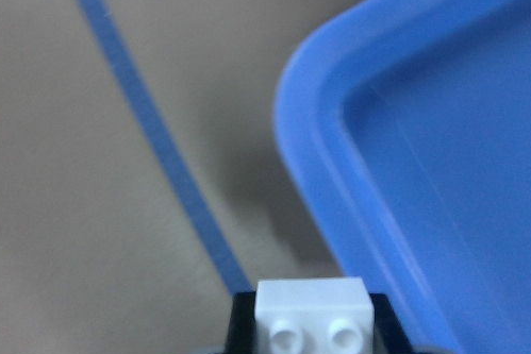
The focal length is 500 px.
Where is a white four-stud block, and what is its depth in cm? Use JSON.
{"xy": [313, 322], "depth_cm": 13.2}
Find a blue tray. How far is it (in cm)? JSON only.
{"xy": [446, 113], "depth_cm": 19.4}
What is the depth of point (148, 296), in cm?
21.3
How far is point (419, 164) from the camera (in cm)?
19.7
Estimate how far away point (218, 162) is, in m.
0.20
